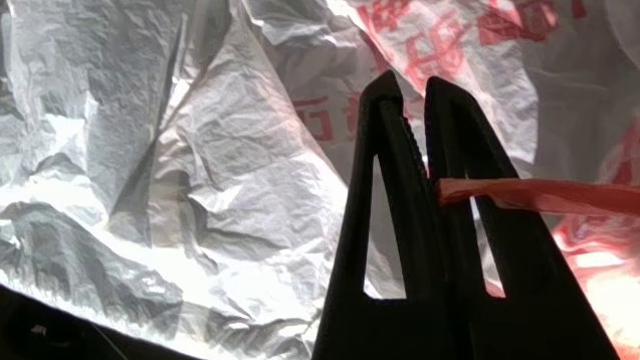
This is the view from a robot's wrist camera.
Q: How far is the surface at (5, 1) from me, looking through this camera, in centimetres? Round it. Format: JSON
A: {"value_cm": 23}
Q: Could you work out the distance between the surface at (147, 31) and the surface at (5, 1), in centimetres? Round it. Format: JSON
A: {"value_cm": 5}
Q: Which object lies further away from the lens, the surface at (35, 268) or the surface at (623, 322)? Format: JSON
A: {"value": "surface at (35, 268)"}
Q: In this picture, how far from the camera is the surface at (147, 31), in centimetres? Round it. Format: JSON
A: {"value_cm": 24}
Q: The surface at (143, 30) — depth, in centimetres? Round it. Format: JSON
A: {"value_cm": 24}
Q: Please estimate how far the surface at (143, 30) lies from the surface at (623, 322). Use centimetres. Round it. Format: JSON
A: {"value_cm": 19}
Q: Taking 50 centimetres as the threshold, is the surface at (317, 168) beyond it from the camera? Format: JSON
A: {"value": false}
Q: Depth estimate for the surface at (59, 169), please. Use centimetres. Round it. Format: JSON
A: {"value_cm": 23}
